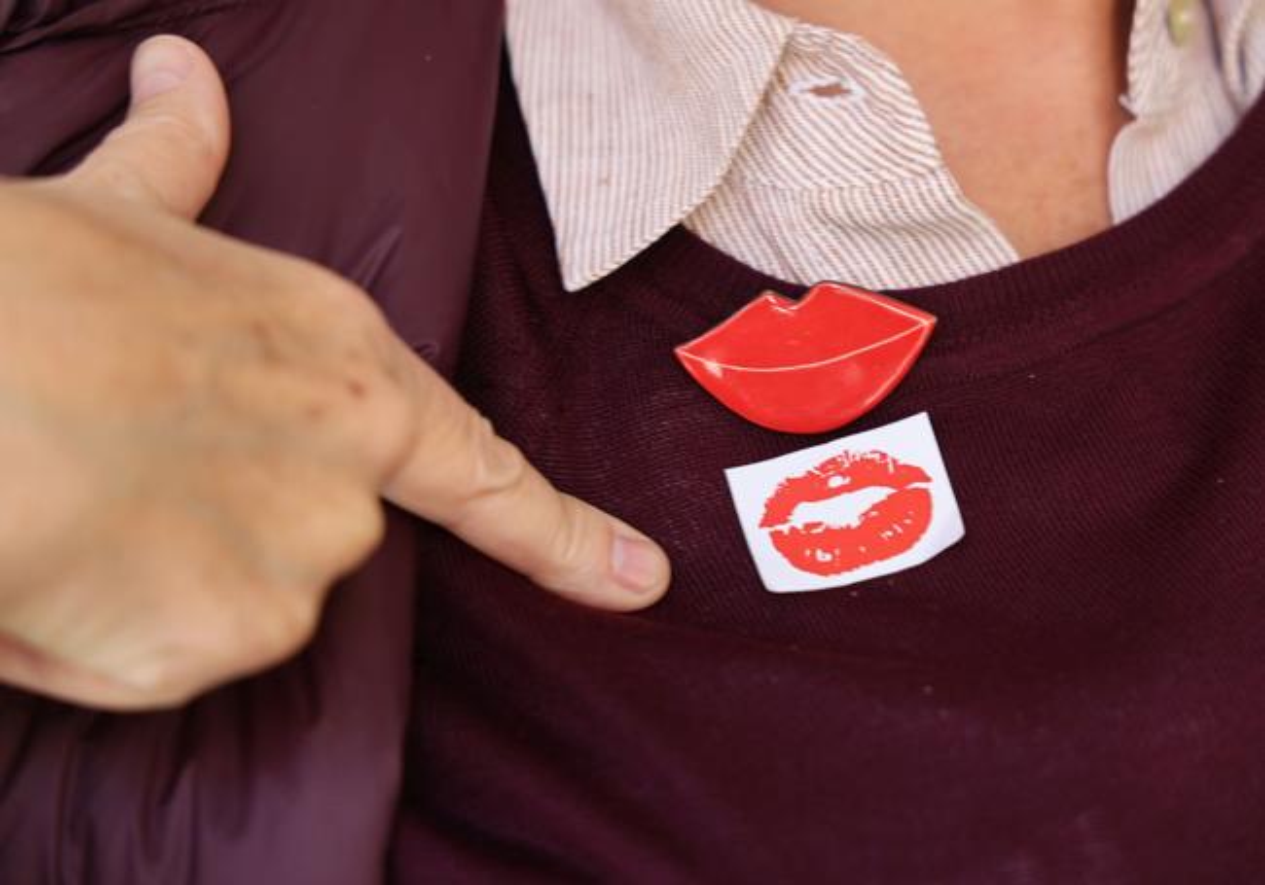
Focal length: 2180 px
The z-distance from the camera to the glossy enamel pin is 41.9cm.
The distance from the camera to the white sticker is 41.4cm.
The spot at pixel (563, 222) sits 42.4cm from the camera.
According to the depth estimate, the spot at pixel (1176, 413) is 41.9cm from the camera.
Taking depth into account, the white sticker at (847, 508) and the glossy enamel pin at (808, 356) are 3.0cm apart.
